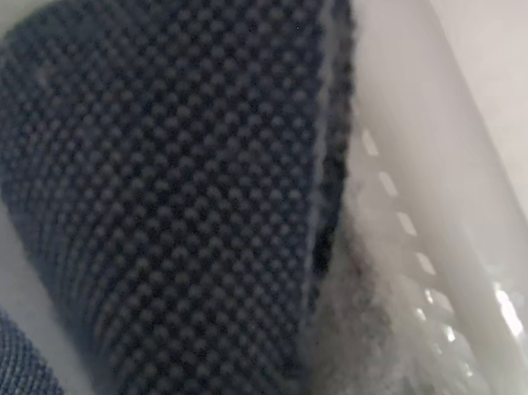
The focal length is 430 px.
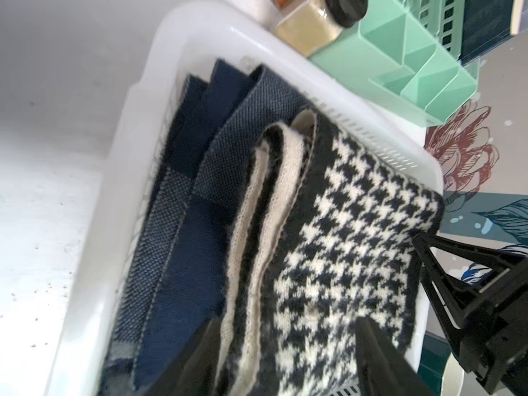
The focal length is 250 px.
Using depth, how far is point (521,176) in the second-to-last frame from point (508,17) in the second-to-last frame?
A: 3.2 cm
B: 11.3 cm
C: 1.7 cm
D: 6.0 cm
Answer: D: 6.0 cm
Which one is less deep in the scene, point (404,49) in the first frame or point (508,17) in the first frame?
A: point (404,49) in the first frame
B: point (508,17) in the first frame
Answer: A: point (404,49) in the first frame
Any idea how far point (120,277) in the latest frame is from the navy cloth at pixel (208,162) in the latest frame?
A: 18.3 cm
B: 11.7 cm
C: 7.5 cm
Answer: C: 7.5 cm
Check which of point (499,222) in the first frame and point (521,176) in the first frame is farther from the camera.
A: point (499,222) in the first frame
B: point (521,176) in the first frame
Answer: B: point (521,176) in the first frame
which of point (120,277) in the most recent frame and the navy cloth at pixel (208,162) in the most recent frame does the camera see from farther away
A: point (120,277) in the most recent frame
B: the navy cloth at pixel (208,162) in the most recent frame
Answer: B: the navy cloth at pixel (208,162) in the most recent frame
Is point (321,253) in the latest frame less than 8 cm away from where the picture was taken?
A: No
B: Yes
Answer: A: No
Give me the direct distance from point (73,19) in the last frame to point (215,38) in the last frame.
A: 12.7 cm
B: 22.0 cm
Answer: A: 12.7 cm
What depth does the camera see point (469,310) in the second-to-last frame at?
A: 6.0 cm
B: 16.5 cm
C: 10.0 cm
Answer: C: 10.0 cm
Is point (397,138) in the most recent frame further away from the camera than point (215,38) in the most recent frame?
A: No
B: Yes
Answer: B: Yes
